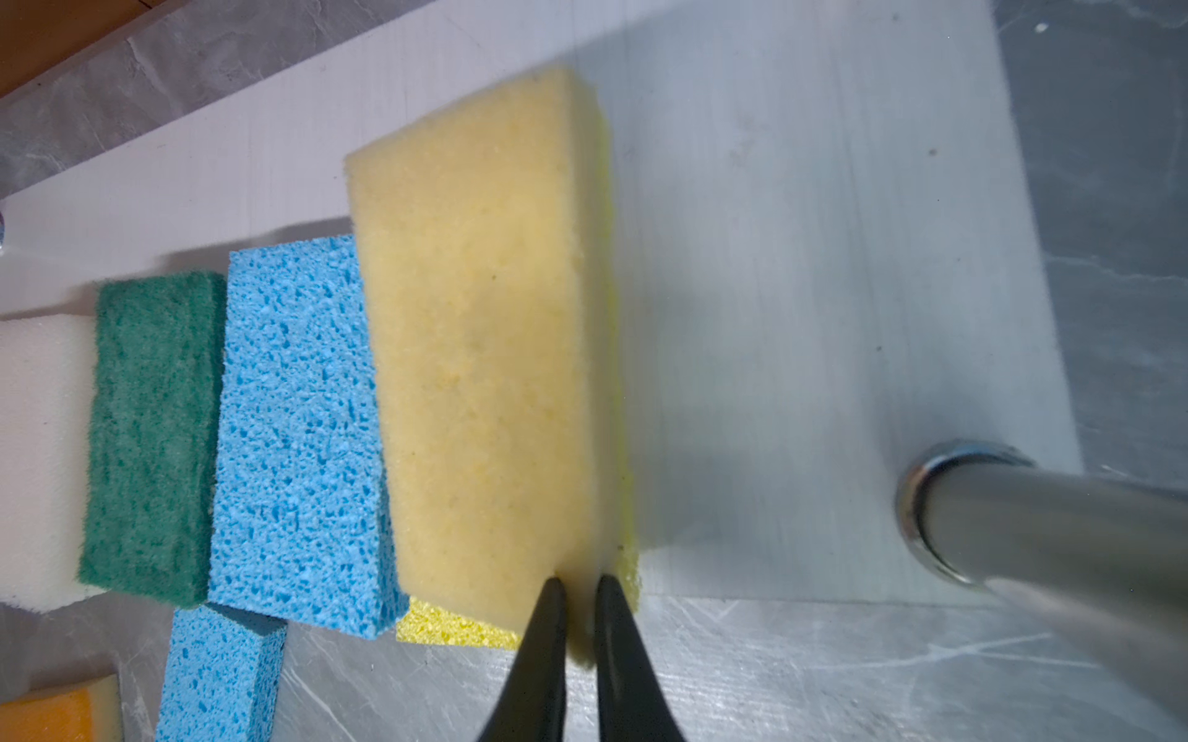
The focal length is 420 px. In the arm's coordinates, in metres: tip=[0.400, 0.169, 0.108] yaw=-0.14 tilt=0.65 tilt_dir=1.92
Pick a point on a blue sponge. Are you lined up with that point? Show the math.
Blue sponge: pixel (302, 554)
Going straight down, the gripper lands at: (575, 596)
Error right in the picture ≈ -0.100 m
Error up in the picture ≈ -0.005 m (measured in the arm's xy plane; from this camera angle, the point appears above the landing spot)
Picture right, in the arm's axes = (cos(yaw), sin(yaw)) = (cos(-0.14), sin(-0.14)) = (0.990, -0.140)
Picture up, in the arm's axes = (-sin(yaw), cos(yaw)) = (0.140, 0.990)
Move = error right × picture right + error up × picture up = -0.100 × (0.990, -0.140) + (-0.005) × (0.140, 0.990) = (-0.100, 0.009) m
Goal = tip + move = (0.400, 0.169) + (-0.100, 0.009) = (0.300, 0.178) m
Distance to move = √((-0.100)² + 0.009²) = 0.100 m
Lined up (within 0.02 m)? 0.100 ≥ 0.02, so no
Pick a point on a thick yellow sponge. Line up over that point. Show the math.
Thick yellow sponge: pixel (480, 194)
Going straight down, the gripper lands at: (575, 596)
Error right in the picture ≈ -0.024 m
Error up in the picture ≈ 0.092 m
Picture right, in the arm's axes = (cos(yaw), sin(yaw)) = (cos(-0.14), sin(-0.14)) = (0.990, -0.140)
Picture up, in the arm's axes = (-sin(yaw), cos(yaw)) = (0.140, 0.990)
Move = error right × picture right + error up × picture up = -0.024 × (0.990, -0.140) + 0.092 × (0.140, 0.990) = (-0.011, 0.094) m
Goal = tip + move = (0.400, 0.169) + (-0.011, 0.094) = (0.389, 0.263) m
Distance to move = √((-0.011)² + 0.094²) = 0.095 m
Already lined up (within 0.02 m)? 0.095 ≥ 0.02, so no
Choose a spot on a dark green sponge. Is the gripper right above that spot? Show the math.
Dark green sponge: pixel (158, 328)
Going straight down, the gripper lands at: (575, 596)
Error right in the picture ≈ -0.174 m
Error up in the picture ≈ 0.069 m
Picture right, in the arm's axes = (cos(yaw), sin(yaw)) = (cos(-0.14), sin(-0.14)) = (0.990, -0.140)
Picture up, in the arm's axes = (-sin(yaw), cos(yaw)) = (0.140, 0.990)
Move = error right × picture right + error up × picture up = -0.174 × (0.990, -0.140) + 0.069 × (0.140, 0.990) = (-0.163, 0.093) m
Goal = tip + move = (0.400, 0.169) + (-0.163, 0.093) = (0.237, 0.262) m
Distance to move = √((-0.163)² + 0.093²) = 0.188 m
Lined up (within 0.02 m)? 0.188 ≥ 0.02, so no
